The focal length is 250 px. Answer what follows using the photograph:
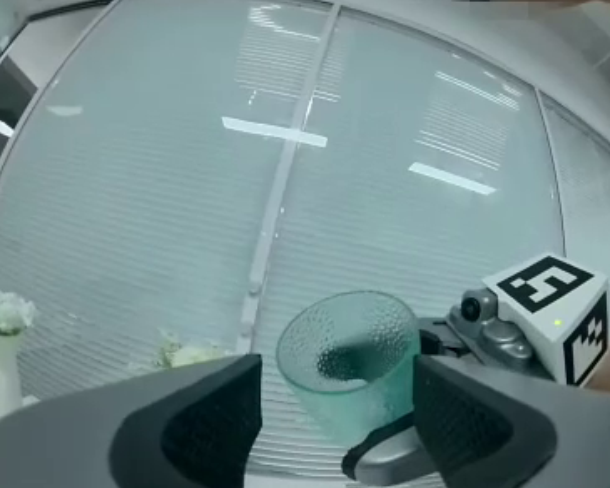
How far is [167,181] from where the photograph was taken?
64.1 cm

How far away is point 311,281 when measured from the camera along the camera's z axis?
610mm

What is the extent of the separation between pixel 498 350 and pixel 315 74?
0.894 meters

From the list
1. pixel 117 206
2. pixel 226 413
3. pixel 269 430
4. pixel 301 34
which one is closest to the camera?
pixel 226 413

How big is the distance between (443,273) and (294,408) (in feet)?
1.728

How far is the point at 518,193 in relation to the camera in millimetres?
707

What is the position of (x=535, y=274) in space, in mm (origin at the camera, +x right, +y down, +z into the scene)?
(168, 24, 139)

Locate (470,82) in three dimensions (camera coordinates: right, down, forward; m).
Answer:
(0.676, -0.690, 0.808)

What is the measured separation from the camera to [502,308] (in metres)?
0.137

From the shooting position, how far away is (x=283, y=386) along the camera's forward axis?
55.5 cm

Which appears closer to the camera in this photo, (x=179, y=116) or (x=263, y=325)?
(x=263, y=325)

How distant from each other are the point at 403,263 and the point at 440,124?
20.58 inches

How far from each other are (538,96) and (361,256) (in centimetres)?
130.8

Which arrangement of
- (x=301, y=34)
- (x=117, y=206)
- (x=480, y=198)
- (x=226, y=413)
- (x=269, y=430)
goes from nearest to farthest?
(x=226, y=413) → (x=269, y=430) → (x=117, y=206) → (x=480, y=198) → (x=301, y=34)

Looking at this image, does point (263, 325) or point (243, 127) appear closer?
point (263, 325)

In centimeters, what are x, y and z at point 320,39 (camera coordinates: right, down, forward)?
(3.4, -76.8, 78.8)

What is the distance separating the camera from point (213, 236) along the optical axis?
0.618 metres

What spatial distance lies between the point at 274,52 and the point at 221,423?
1003 mm

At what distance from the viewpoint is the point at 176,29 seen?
30.29 inches

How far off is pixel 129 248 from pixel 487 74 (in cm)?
151.7

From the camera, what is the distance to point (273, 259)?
61.6 centimetres

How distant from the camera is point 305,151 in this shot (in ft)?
2.237

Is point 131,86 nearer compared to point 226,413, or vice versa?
point 226,413
